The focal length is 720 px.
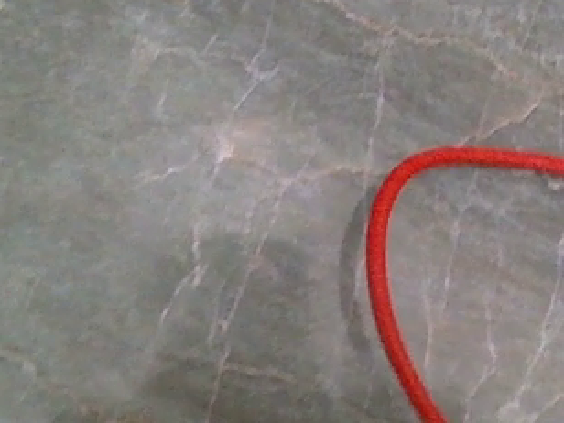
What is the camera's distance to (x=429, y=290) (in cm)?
12.7

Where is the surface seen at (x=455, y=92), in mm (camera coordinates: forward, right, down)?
(131, 32, -22)

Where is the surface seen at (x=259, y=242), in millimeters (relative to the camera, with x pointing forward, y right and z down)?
(126, -4, 5)

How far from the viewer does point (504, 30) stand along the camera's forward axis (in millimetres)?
133

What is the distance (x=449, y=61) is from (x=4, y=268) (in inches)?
3.34

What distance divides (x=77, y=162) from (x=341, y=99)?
0.046 meters

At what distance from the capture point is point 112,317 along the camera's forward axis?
0.403ft

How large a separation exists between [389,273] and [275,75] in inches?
1.58

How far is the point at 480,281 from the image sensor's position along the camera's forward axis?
5.03 inches

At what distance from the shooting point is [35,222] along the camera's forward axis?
4.87 inches

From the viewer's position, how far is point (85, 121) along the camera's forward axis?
126 mm

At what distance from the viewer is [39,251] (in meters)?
0.123

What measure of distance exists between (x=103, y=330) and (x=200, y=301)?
0.016m

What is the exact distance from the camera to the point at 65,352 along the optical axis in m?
0.122

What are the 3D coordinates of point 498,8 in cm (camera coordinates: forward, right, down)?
(13.4, 4.1, -3.8)

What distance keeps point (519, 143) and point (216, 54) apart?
57mm

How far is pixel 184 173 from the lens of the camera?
0.414ft
